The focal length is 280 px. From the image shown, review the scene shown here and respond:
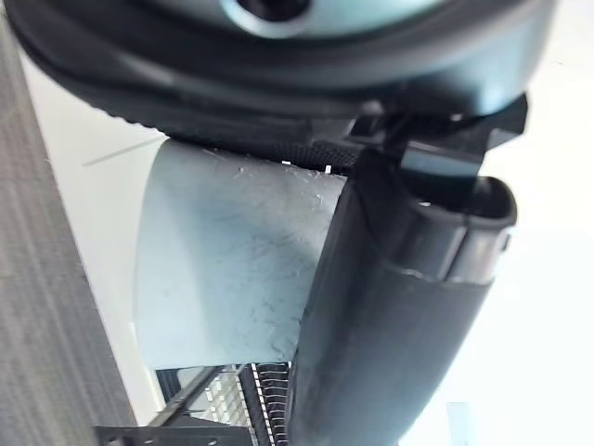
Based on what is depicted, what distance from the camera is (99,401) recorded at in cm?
73.7

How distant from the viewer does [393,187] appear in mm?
51

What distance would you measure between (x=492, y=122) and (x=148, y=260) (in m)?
0.090

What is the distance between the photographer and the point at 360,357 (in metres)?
0.062

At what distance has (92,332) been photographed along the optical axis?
76.1 cm

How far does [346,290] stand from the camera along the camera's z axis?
2.38 inches

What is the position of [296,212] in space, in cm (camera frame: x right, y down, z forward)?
(-0.4, -0.7, 8.7)

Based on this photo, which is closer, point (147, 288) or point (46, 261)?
point (147, 288)

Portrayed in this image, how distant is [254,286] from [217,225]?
0.071ft

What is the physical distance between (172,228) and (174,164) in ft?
0.060

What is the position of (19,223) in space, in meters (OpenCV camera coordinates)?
(-0.693, -0.024, 0.668)

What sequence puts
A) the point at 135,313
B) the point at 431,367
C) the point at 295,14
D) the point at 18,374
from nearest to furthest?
the point at 295,14
the point at 431,367
the point at 135,313
the point at 18,374

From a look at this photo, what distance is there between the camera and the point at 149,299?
82 millimetres

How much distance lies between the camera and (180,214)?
83 millimetres

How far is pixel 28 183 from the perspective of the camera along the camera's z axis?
702 mm

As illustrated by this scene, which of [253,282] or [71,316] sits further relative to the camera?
[71,316]

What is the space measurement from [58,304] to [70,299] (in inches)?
1.10

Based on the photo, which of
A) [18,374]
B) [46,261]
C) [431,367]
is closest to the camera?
[431,367]

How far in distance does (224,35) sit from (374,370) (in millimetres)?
69

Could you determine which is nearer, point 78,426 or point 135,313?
point 135,313

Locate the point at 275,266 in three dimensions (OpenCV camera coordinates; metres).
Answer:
(-0.010, 0.010, 0.084)

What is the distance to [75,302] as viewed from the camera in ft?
2.432
